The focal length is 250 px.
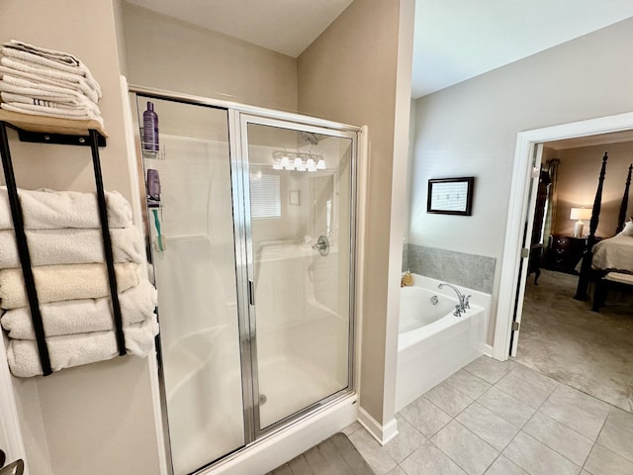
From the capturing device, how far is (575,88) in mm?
1839

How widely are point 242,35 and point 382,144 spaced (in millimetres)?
1376

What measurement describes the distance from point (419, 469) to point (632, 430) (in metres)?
1.48

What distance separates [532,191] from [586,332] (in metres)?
1.93

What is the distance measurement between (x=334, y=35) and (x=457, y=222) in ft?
6.82

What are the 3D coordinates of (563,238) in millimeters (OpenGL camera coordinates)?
(4933, -30, -4910)

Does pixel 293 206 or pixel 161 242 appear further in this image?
pixel 293 206

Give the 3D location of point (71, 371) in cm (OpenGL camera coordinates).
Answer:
(-79, -43, -79)

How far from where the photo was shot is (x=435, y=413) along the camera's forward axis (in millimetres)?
1768

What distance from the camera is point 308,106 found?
2004mm

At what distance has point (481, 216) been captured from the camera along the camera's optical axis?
244 cm

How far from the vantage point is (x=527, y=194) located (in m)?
2.15

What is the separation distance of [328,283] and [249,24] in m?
1.90

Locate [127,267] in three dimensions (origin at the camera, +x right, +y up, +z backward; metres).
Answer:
(-0.60, -0.09, -0.77)

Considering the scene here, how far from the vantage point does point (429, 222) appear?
2910mm

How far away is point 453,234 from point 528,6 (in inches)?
71.7

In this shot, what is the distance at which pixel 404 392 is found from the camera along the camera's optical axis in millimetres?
1817

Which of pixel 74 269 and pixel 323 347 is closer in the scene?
pixel 74 269

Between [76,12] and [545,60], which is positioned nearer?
[76,12]

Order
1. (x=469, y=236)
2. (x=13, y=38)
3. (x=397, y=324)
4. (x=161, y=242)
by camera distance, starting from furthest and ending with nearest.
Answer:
(x=469, y=236) → (x=397, y=324) → (x=161, y=242) → (x=13, y=38)

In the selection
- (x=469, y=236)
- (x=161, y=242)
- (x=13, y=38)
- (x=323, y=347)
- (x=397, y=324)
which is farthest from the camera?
(x=469, y=236)

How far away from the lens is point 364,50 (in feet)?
4.71

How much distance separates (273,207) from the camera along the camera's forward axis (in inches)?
74.0
